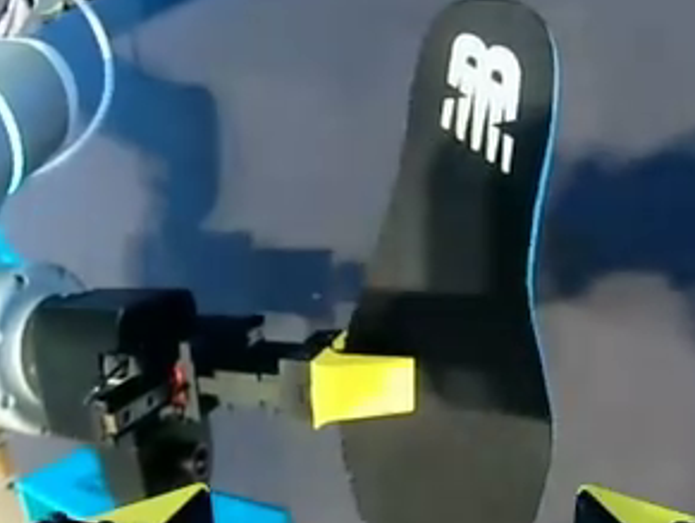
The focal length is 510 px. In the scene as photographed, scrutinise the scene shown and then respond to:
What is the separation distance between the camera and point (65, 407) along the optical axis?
205 millimetres

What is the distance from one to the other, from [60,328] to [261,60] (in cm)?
35.7

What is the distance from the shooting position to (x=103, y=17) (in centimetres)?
57.2

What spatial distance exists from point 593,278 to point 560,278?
28 mm

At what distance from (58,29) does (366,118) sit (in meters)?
0.54

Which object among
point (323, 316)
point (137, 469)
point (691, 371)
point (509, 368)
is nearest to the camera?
point (509, 368)

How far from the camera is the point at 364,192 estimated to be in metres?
0.45

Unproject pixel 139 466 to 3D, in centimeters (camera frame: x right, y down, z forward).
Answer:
(-9.5, 8.9, 19.9)

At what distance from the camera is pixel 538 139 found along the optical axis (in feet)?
0.58

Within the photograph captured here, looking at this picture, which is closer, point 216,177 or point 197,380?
point 197,380

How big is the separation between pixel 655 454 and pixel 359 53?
446 millimetres

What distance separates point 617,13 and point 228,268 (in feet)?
1.44

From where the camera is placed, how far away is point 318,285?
471mm

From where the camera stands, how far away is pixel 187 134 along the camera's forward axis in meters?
0.52

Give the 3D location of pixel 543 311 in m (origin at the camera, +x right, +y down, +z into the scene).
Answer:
(0.160, 0.040, 0.390)

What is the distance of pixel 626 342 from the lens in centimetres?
36.3

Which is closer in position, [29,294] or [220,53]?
[29,294]

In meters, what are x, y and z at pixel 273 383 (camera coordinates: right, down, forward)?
(-0.028, 0.045, 0.186)

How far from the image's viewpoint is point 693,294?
0.34m

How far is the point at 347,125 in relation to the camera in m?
0.45

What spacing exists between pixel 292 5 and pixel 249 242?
0.24 metres

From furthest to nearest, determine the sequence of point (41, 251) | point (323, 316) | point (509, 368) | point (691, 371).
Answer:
point (41, 251) → point (323, 316) → point (691, 371) → point (509, 368)

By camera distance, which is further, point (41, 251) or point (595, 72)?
point (41, 251)
